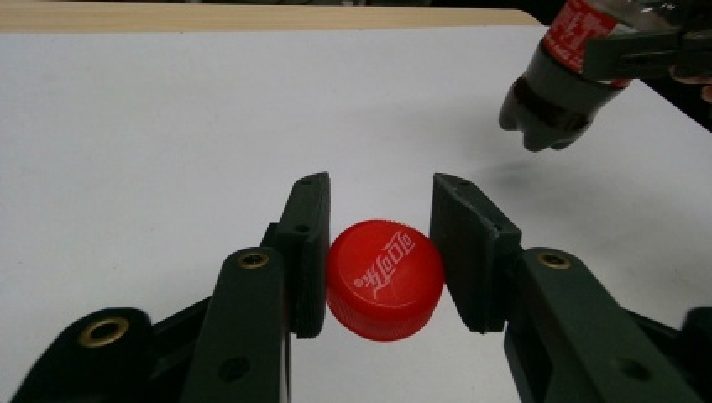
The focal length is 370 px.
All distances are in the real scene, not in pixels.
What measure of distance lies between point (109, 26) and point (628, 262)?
0.52 m

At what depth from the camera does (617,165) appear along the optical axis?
0.37 meters

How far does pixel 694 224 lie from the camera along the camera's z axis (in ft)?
1.13

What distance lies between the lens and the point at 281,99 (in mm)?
320

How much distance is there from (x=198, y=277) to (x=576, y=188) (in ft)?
1.06

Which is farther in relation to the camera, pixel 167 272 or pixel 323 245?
pixel 167 272

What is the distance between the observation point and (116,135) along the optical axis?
0.26 meters

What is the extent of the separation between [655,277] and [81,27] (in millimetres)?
551

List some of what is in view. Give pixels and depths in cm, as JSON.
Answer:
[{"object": "bottle", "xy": [558, 83], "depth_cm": 24.5}, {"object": "red plastic cap", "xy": [385, 279], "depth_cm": 8.9}]

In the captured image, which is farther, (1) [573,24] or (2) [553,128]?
(2) [553,128]

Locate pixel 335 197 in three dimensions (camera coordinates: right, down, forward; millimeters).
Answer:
(-15, -3, 264)

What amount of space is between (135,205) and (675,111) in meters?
0.63

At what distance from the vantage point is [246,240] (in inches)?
8.95

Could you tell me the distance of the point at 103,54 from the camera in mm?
308

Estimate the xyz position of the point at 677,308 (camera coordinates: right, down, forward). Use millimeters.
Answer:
(247, 82, 278)

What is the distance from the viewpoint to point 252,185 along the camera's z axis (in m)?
0.26

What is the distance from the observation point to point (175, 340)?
0.220 ft

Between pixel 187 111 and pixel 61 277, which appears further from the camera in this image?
pixel 187 111
